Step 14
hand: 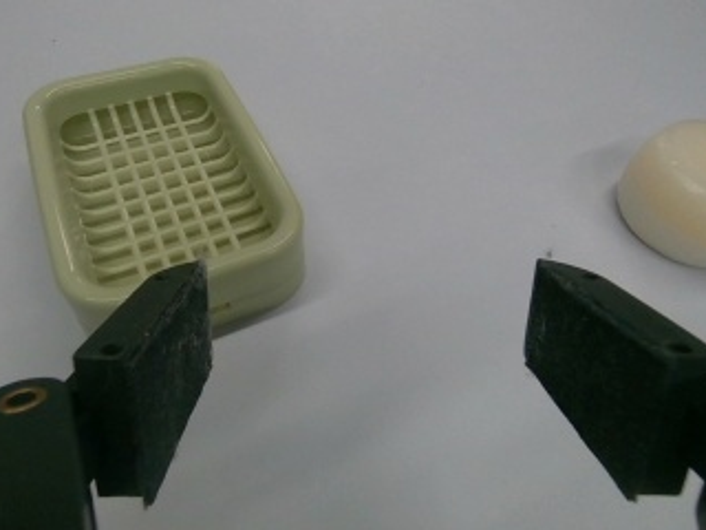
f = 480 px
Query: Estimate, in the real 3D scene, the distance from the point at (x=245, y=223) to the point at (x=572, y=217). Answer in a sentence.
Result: The point at (x=245, y=223) and the point at (x=572, y=217) sit about 15.1 centimetres from each other.
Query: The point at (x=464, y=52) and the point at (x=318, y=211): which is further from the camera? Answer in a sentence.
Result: Between the point at (x=464, y=52) and the point at (x=318, y=211), the object deeper in the scene is the point at (x=464, y=52).
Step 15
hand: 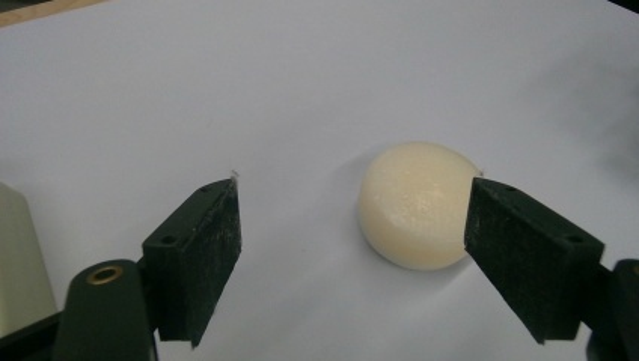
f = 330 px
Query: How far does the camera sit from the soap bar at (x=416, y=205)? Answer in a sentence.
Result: From the lens, the soap bar at (x=416, y=205) is about 15.6 centimetres away.
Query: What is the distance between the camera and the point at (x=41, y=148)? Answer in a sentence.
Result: From where the picture was taken, the point at (x=41, y=148) is about 20.8 centimetres away.
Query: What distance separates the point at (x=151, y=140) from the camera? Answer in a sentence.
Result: The point at (x=151, y=140) sits 21.5 centimetres from the camera.
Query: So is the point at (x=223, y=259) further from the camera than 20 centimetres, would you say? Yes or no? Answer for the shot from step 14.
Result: no
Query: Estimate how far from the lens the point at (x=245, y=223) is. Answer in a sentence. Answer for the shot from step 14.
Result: Looking through the camera, the point at (x=245, y=223) is about 18.8 centimetres away.
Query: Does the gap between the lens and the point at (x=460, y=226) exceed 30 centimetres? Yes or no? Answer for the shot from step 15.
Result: no
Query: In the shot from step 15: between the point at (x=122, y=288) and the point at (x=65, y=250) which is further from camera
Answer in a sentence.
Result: Of the two, the point at (x=122, y=288) and the point at (x=65, y=250), the farther is the point at (x=65, y=250).
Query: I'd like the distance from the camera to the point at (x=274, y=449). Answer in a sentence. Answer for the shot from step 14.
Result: The estimated depth of the point at (x=274, y=449) from the camera is 15.4 centimetres.
